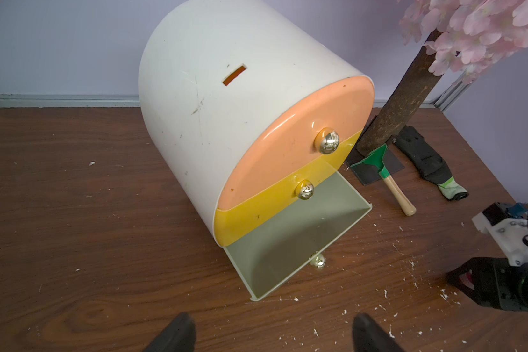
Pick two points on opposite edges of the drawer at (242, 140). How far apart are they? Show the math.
True size ≈ 19.7 cm
Opposite edges: (178, 180), (357, 70)
Apparent size = √((357 − 178)² + (180 − 70)²) = 210 px
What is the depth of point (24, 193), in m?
0.332
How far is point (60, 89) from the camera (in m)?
0.431
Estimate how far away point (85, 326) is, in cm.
26.7
